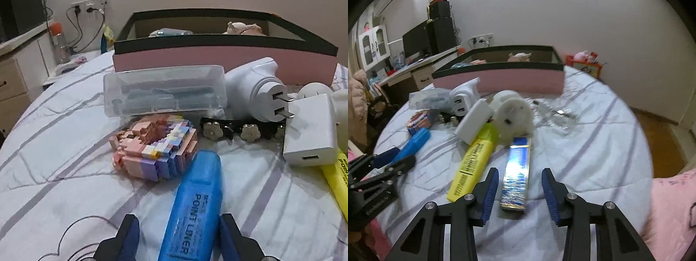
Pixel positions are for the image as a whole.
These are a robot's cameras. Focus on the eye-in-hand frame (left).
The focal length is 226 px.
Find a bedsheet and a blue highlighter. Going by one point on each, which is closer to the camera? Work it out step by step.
Bedsheet: pixel (64, 184), depth: about 14.5 cm
Blue highlighter: pixel (189, 235), depth: about 10.2 cm
Compare the depths: 10.2 < 14.5
Answer: blue highlighter
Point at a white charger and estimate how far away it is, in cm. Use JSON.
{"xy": [311, 137], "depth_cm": 13.4}
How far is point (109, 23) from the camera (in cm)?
113.7
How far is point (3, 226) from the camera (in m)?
0.12
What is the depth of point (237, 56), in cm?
21.9
